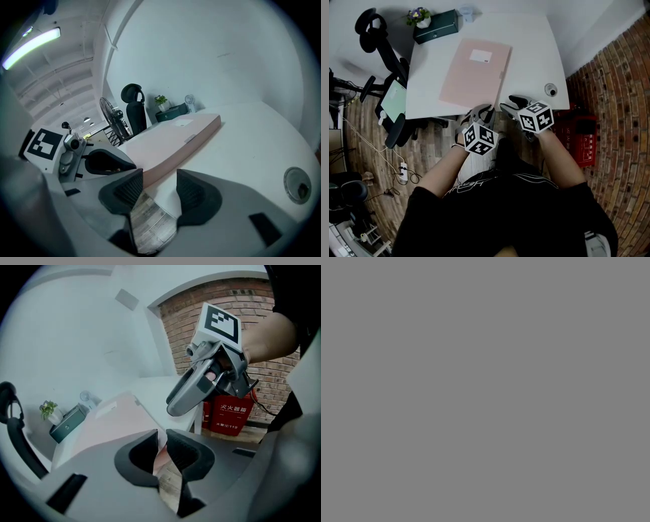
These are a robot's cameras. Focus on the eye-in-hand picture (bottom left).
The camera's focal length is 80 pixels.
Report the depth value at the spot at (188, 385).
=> 10.2 cm
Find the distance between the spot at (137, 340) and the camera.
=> 62.9 cm
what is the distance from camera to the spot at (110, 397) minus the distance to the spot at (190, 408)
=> 37.0 cm
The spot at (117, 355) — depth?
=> 52.7 cm
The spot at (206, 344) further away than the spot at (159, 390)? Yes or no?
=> No
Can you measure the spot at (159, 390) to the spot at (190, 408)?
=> 24.3 cm
